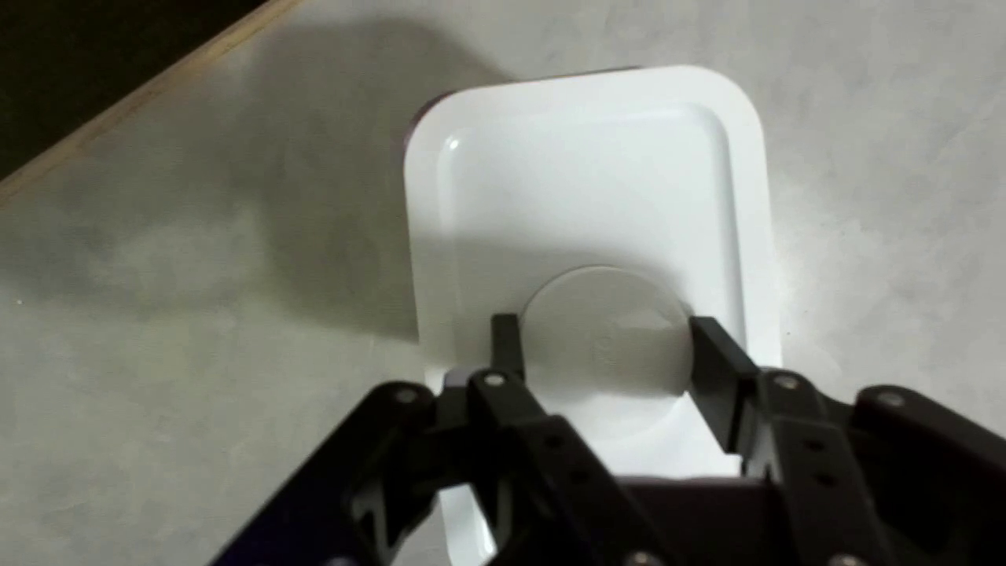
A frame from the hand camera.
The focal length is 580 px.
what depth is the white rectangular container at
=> approx. 17.2 cm
